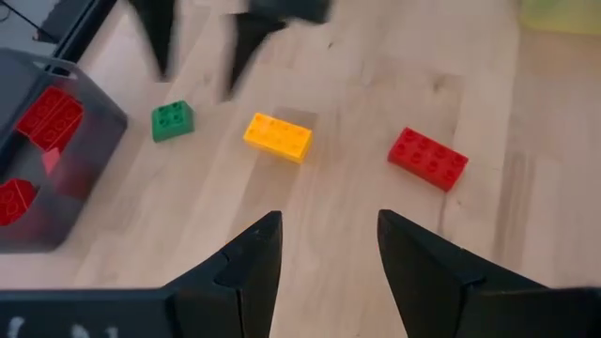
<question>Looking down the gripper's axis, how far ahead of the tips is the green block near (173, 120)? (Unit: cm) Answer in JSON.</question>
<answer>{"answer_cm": 23.3}</answer>
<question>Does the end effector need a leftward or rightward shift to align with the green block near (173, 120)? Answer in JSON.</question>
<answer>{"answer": "left"}</answer>
